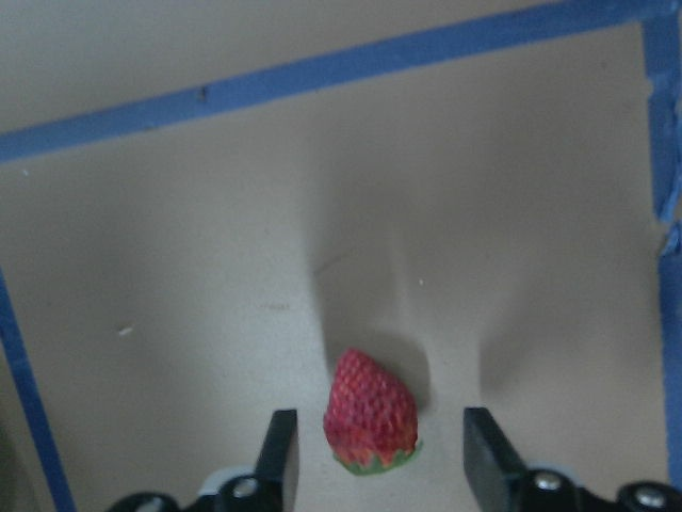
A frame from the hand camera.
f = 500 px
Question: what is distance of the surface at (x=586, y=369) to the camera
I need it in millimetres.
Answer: 160mm.

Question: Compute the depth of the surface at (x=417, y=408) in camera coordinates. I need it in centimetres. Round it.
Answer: 17cm.

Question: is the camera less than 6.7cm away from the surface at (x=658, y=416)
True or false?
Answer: False.

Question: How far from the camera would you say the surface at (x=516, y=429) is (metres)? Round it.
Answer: 0.17m.

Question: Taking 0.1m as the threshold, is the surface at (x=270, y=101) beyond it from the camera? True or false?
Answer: True.

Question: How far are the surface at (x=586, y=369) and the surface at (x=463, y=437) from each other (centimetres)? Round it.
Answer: 5cm.

